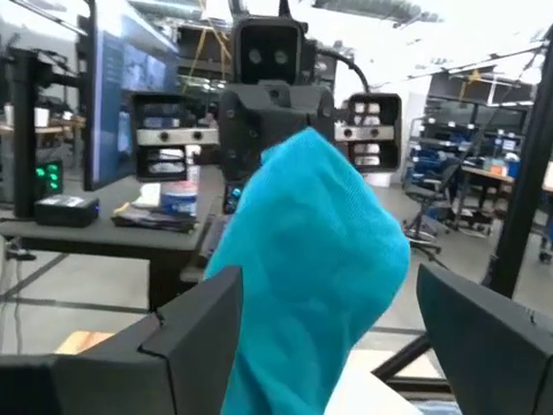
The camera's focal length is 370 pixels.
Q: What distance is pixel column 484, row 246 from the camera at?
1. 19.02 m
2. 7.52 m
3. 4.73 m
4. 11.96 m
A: 3. 4.73 m
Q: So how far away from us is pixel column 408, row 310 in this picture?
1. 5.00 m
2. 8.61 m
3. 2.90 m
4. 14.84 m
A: 3. 2.90 m
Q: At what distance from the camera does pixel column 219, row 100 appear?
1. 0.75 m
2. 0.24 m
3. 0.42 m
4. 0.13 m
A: 2. 0.24 m
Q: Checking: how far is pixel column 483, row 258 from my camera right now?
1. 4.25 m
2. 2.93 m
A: 1. 4.25 m
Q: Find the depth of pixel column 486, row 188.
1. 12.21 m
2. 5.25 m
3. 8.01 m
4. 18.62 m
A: 2. 5.25 m
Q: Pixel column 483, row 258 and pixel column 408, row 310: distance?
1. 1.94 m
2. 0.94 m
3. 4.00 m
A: 1. 1.94 m
